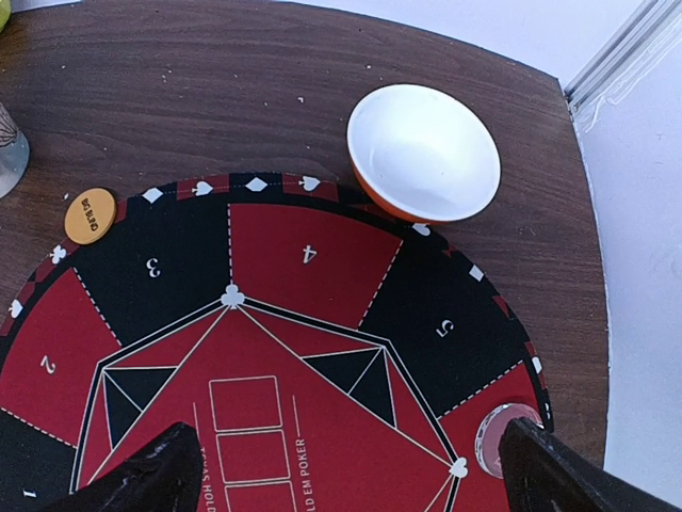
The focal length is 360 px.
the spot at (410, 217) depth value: 234 mm
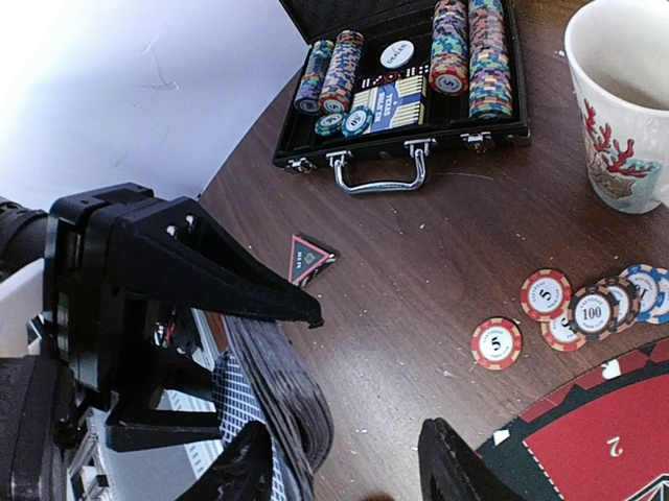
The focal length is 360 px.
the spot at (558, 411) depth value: 200 mm
